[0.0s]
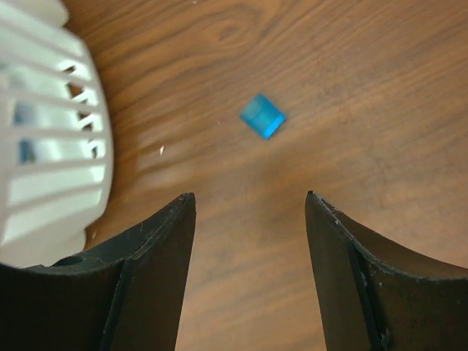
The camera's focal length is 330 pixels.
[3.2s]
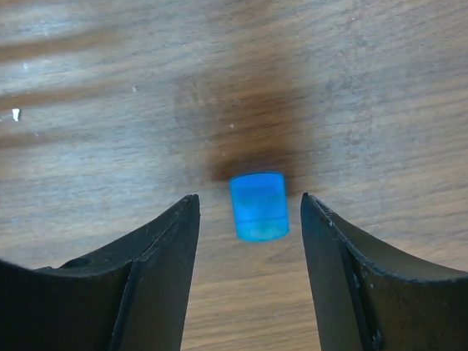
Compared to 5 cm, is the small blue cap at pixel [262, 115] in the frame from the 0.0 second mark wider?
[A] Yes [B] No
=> B
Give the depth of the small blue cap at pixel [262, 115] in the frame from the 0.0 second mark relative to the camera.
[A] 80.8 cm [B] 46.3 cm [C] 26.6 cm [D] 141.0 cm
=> C
